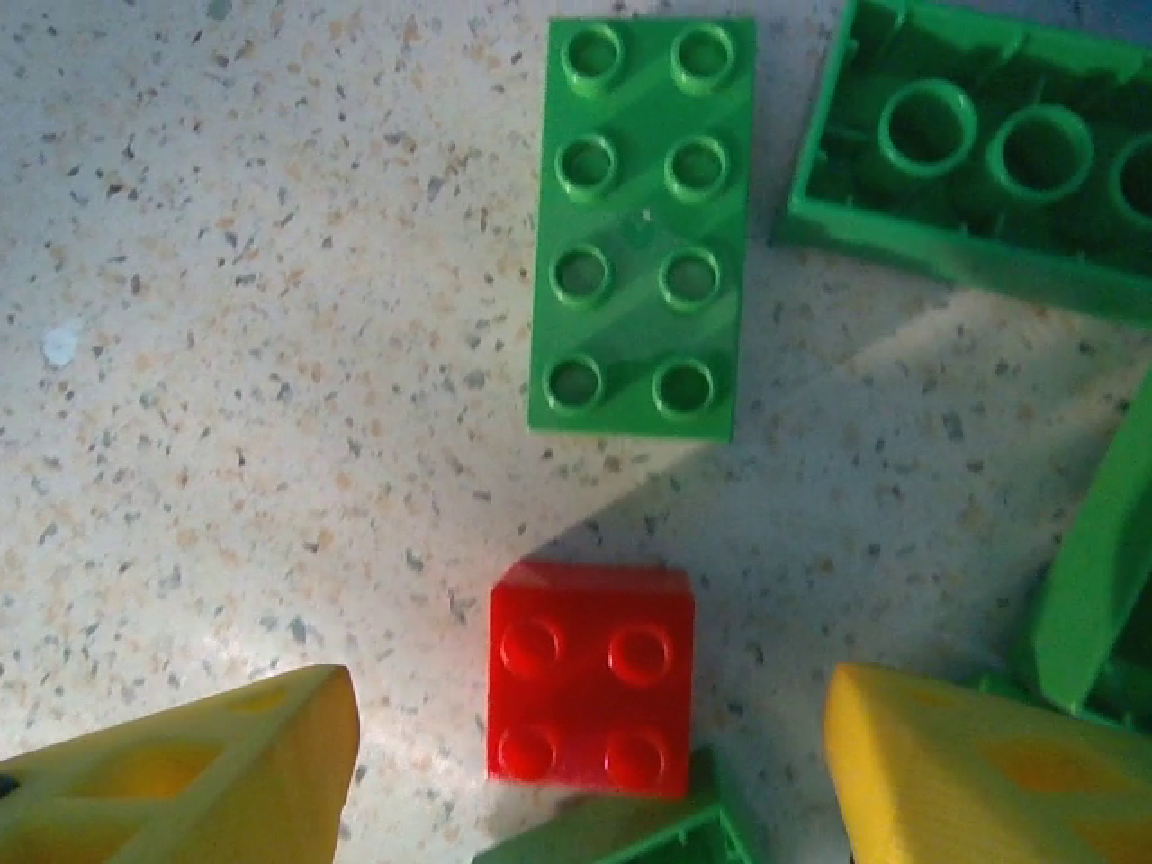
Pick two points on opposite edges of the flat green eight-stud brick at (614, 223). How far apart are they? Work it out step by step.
Physical size ≈ 3.1 cm
Edges: (539, 219), (745, 231)
Size in pixels = √((745 − 539)² + (231 − 219)²) = 206 px
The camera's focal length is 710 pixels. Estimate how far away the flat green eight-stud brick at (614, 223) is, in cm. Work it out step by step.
Distance from the camera = focal length × physical size ÷ size in pixels = 710 × 3.1 ÷ 206 = 10.7 cm
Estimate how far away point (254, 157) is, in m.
0.13
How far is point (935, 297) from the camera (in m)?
0.12
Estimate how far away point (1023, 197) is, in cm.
9.7
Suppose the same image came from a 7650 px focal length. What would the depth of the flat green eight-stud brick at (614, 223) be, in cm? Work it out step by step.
Distance from the camera = focal length × physical size ÷ size in pixels = 7650 × 3.1 ÷ 206 = 115.1 cm
